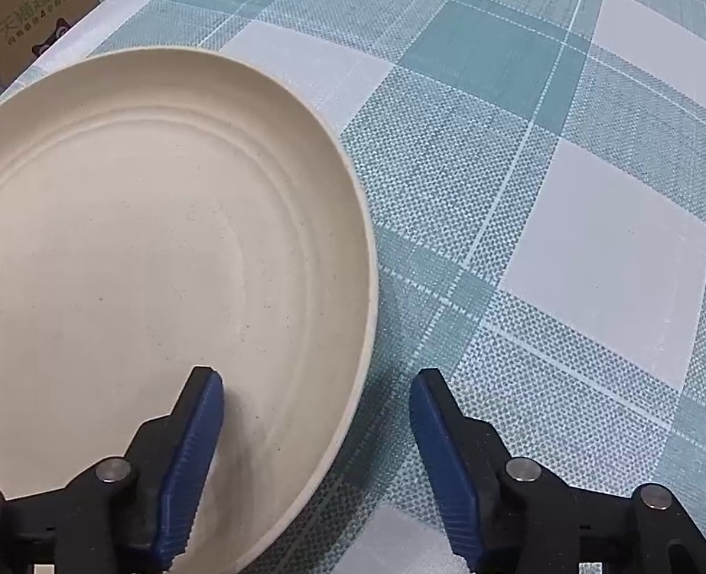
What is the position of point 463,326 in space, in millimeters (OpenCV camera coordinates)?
(33, 12, 139)

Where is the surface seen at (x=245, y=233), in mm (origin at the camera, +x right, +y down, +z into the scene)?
(-33, -17, 144)

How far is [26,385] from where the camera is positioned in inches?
5.14

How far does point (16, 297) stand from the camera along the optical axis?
143 millimetres

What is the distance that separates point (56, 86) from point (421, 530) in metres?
0.208

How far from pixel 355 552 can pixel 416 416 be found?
43mm

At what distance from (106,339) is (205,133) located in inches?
3.15

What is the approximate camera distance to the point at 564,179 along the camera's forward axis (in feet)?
0.518

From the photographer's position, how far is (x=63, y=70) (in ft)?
0.489

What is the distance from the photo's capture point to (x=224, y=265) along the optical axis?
14.1cm

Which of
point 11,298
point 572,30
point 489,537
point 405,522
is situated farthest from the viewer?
point 572,30

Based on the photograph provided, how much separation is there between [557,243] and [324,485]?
0.349ft

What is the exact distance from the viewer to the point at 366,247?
4.61 inches

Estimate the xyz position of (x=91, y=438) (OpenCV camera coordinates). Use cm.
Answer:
(-8.0, 4.8, 12.5)

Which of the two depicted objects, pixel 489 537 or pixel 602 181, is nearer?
pixel 489 537

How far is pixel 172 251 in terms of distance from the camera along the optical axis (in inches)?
5.74

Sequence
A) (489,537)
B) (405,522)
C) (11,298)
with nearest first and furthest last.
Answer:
1. (489,537)
2. (405,522)
3. (11,298)

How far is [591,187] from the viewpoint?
0.156 m

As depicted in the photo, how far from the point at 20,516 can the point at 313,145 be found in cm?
12.3

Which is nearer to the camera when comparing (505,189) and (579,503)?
(579,503)

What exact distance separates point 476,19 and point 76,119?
0.616 ft

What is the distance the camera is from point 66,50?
0.198m

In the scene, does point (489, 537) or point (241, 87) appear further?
point (241, 87)
